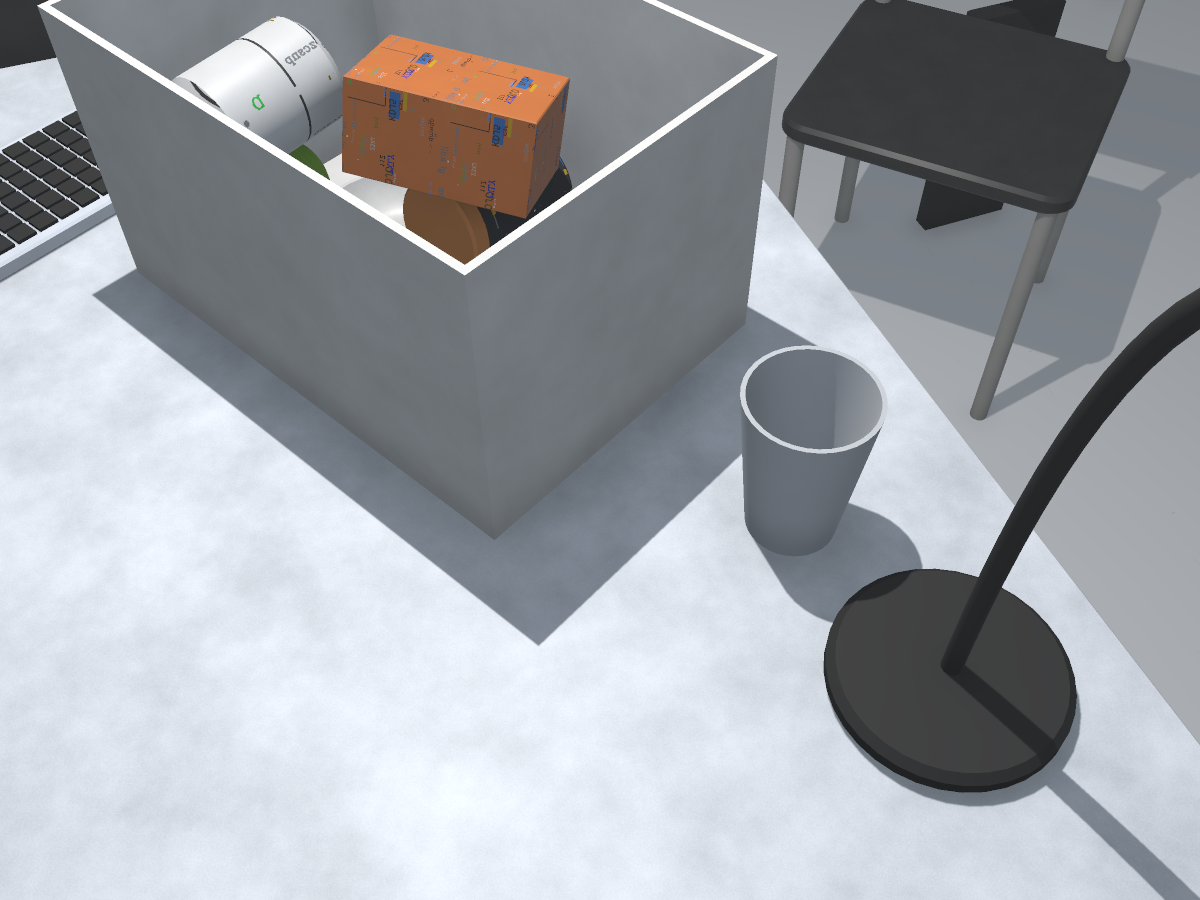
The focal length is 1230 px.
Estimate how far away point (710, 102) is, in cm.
70.1
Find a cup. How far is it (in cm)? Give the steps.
Pixel: (811, 416)
Edges: (814, 346), (814, 552)
Size in pixels = 552 − 346 = 206 px
Physical size ≈ 12.8 cm
Depth = focal length × physical size / size in pixels = 1230 × 12.8 / 206 = 76.4 cm
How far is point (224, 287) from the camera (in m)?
0.834
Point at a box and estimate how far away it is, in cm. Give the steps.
Pixel: (453, 124)
Edges: (343, 98), (559, 150)
Size in pixels = √((559 − 343)² + (150 − 98)²) = 222 px
Physical size ≈ 14.3 cm
Depth = focal length × physical size / size in pixels = 1230 × 14.3 / 222 = 79.2 cm
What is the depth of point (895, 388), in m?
0.857
